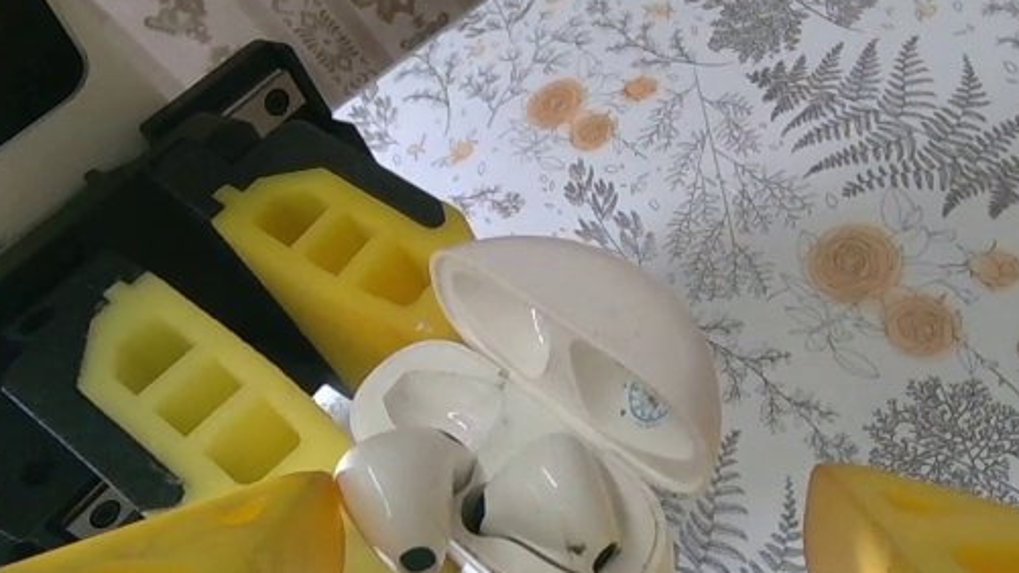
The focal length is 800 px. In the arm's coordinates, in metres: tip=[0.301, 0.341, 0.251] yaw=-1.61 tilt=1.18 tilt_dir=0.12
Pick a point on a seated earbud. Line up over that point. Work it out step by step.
Seated earbud: pixel (556, 500)
Going straight down, the gripper lands at: (575, 506)
Gap right in the picture ~ 0.000 m
Gap up in the picture ~ -0.001 m
Picture right, in the arm's axes = (cos(yaw), sin(yaw)) = (cos(-1.61), sin(-1.61)) = (-0.039, -0.999)
Picture up, in the arm's axes = (-sin(yaw), cos(yaw)) = (0.999, -0.039)
Move = gap right * picture right + gap up * picture up = 0.000 * (-0.039, -0.999) + (-0.001) * (0.999, -0.039) = (-0.001, 0.000) m
Target = tip + move = (0.301, 0.341) + (-0.001, 0.000) = (0.300, 0.341) m
Distance to move = sqrt((-0.001)**2 + 0.000**2) = 0.001 m
Lined up before the move (within 0.02 m)? 0.001 < 0.02, so yes
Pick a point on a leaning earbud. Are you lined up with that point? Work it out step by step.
Leaning earbud: pixel (403, 486)
Going straight down, the gripper lands at: (575, 506)
Gap right in the picture ~ -0.014 m
Gap up in the picture ~ 0.000 m
Picture right, in the arm's axes = (cos(yaw), sin(yaw)) = (cos(-1.61), sin(-1.61)) = (-0.039, -0.999)
Picture up, in the arm's axes = (-sin(yaw), cos(yaw)) = (0.999, -0.039)
Move = gap right * picture right + gap up * picture up = -0.014 * (-0.039, -0.999) + 0.000 * (0.999, -0.039) = (0.001, 0.014) m
Target = tip + move = (0.301, 0.341) + (0.001, 0.014) = (0.302, 0.355) m
Distance to move = sqrt(0.001**2 + 0.014**2) = 0.014 m
Lined up (within 0.02 m)? 0.014 < 0.02, so yes
